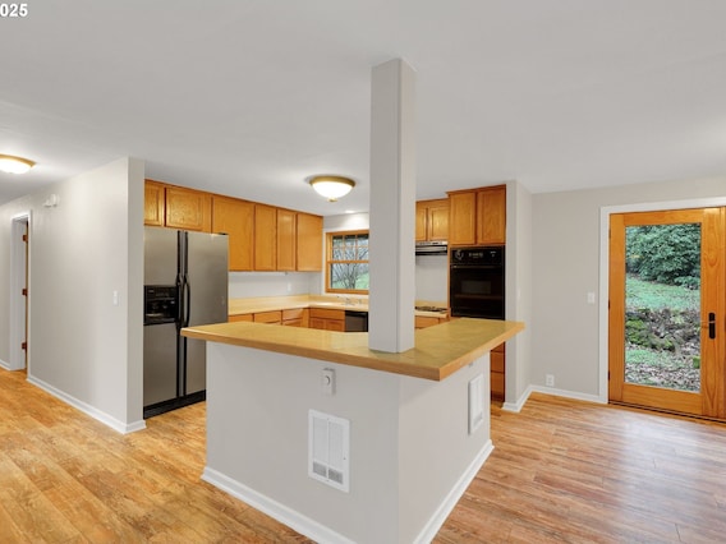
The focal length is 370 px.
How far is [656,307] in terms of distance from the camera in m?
3.67

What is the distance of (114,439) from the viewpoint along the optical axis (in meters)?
3.07

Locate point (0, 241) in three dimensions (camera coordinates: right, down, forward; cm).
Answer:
(-512, -43, 546)

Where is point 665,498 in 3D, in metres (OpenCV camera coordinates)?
(1.89, 1.42, 2.22)

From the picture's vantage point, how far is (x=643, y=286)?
3.73m

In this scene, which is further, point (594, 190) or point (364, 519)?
point (594, 190)

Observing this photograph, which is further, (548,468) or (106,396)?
(106,396)

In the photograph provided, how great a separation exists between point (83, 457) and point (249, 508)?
59.5 inches

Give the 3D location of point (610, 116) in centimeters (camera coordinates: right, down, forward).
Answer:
(151, -94, 218)

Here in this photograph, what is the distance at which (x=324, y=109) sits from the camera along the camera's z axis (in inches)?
85.4

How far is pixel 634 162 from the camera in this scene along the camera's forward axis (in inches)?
120

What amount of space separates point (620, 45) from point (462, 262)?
8.85ft

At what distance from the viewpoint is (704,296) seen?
11.2ft

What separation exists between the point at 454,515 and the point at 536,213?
3369 millimetres

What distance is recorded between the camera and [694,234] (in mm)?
3475

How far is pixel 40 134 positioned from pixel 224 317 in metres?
2.20

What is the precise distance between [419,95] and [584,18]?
0.83 m

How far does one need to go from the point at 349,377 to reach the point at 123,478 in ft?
6.18

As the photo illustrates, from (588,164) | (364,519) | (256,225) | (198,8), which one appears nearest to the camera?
(198,8)

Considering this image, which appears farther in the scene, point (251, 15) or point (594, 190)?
point (594, 190)

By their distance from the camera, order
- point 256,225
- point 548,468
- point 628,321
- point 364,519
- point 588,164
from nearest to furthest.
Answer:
point 364,519 < point 548,468 < point 588,164 < point 628,321 < point 256,225

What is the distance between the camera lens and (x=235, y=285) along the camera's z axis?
17.3ft

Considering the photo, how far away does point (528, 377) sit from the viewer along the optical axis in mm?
4190
